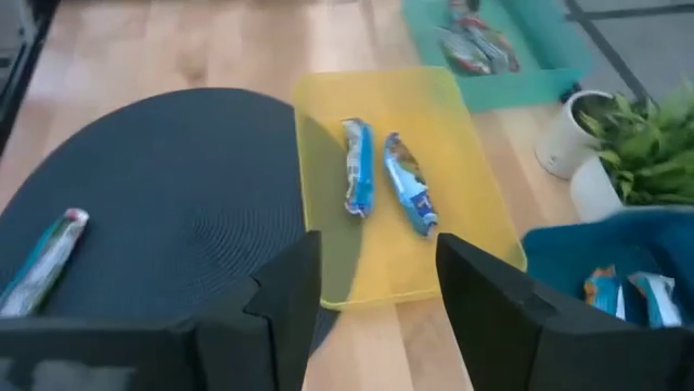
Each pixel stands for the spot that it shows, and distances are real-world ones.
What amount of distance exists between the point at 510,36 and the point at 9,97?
71.1cm

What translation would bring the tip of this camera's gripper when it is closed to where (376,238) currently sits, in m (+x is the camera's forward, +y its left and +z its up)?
(0.265, -0.019, -0.028)

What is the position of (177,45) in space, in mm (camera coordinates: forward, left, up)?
(511, 255, 221)

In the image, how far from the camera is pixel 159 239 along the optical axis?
1.192ft

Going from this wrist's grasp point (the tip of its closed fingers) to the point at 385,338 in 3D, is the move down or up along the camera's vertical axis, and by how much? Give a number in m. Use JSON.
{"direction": "down", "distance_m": 0.117}

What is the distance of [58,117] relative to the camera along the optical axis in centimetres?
43.9

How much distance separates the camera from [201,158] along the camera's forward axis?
1.359 feet

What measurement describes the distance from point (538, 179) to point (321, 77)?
0.28 m

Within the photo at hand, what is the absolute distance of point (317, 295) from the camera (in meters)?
0.09

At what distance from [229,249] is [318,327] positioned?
0.12 m

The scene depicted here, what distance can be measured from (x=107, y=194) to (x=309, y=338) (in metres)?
0.40

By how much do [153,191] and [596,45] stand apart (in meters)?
2.22

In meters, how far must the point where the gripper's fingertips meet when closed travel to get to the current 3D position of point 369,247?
0.26

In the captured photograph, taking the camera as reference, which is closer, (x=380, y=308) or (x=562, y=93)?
(x=380, y=308)

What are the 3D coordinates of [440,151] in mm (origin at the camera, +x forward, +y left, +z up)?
(430, -113, 53)

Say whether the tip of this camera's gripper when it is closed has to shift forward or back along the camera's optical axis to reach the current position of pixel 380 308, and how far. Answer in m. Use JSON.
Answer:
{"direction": "forward", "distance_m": 0.233}

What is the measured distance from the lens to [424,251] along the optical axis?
0.37m

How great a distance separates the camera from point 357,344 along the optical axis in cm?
32.4

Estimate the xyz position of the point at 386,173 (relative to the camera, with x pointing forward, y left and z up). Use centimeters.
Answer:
(41.3, -4.4, 2.6)

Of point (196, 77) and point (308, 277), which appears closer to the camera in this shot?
point (308, 277)

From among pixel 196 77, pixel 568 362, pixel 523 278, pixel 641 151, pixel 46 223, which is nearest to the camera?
pixel 568 362

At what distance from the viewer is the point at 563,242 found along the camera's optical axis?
0.35 metres

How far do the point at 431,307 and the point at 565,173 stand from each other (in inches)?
9.07

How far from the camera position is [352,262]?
36.0cm

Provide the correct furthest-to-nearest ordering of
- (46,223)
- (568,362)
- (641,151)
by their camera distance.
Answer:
(46,223) > (641,151) > (568,362)

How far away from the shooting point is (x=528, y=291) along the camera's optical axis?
0.223ft
